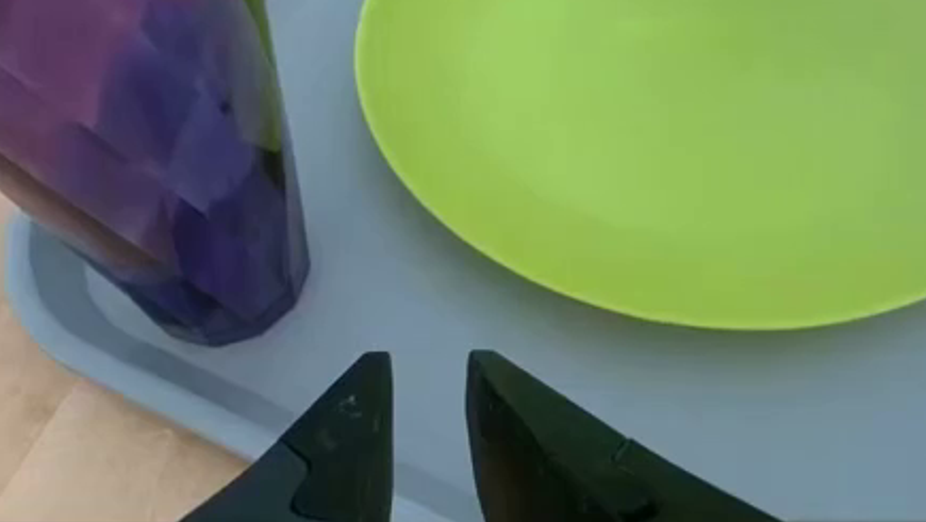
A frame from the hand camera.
The TCP reaches the cup at pixel (107, 118) after a tool-frame translation of 6 cm to the left, 4 cm up and 4 cm forward.
